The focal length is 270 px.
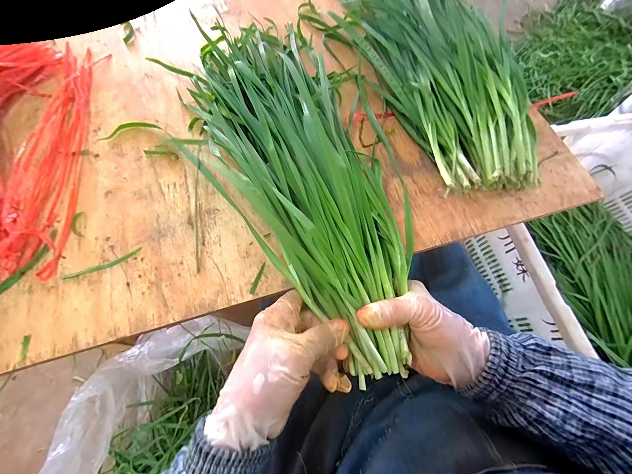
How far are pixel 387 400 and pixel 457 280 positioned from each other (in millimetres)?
195

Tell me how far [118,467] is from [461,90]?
3.073ft

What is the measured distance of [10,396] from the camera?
648 mm

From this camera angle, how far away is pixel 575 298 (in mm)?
587

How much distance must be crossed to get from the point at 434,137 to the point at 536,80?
125.9 cm

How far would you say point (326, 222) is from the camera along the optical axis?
0.824 ft

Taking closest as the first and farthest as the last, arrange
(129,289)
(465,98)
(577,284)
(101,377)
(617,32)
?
(129,289)
(465,98)
(101,377)
(577,284)
(617,32)

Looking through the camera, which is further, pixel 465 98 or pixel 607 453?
pixel 465 98

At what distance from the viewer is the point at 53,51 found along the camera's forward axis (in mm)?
404

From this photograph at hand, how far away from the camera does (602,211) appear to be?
0.673m

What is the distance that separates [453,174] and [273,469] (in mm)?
379

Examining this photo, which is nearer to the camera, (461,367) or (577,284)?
(461,367)

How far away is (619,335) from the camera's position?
0.559m

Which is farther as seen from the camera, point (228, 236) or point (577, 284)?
point (577, 284)

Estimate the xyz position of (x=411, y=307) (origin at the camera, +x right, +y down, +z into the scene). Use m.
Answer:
(0.078, 0.058, 0.220)

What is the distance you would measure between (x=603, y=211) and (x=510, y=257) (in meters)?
0.362

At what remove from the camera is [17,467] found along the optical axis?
59.5 centimetres

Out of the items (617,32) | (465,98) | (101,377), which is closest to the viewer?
(465,98)

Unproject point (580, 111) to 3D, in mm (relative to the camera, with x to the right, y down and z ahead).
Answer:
(1040, -492, 1058)

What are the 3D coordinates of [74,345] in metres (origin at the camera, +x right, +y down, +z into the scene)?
(-0.230, 0.103, 0.256)

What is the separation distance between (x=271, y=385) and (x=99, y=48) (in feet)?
1.836

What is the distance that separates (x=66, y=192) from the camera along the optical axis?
1.051 feet

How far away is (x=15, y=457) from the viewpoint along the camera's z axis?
0.602 meters
